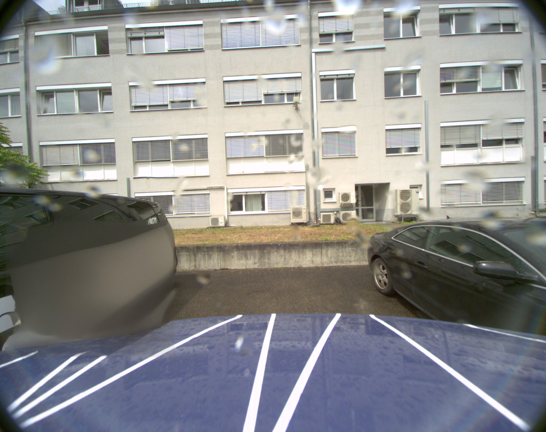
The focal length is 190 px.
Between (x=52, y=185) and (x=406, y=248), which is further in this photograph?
(x=52, y=185)

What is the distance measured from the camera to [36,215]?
1929 mm

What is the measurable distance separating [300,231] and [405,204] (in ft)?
18.2

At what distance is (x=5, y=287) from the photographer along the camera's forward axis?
1.60 metres

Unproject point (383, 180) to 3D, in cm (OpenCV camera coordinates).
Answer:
(586, -203, 1022)

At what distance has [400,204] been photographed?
31.8 feet

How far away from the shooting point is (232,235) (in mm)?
8334

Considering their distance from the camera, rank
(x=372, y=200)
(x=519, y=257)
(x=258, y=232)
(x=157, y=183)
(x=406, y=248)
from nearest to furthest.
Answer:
(x=519, y=257), (x=406, y=248), (x=258, y=232), (x=157, y=183), (x=372, y=200)

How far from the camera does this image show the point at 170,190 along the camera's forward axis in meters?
10.6

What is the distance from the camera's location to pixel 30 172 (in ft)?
27.4

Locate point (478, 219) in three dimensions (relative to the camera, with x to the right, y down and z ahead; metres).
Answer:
(10.81, 0.08, 10.16)

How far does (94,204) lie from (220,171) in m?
8.15

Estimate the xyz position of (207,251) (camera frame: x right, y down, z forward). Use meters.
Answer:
(-1.79, 0.90, 5.18)

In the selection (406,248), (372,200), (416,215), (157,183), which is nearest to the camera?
(406,248)

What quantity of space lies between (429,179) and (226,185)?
10788 mm

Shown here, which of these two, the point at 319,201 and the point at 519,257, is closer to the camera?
the point at 519,257

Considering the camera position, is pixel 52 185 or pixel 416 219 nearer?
pixel 416 219

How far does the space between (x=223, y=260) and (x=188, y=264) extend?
0.93 metres

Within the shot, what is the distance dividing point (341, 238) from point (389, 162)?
6.47 meters

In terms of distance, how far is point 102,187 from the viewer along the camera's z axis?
10692 millimetres

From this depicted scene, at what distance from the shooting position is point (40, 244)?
186 cm

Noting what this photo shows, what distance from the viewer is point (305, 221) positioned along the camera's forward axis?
9953 mm

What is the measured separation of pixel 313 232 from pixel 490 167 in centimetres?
1022
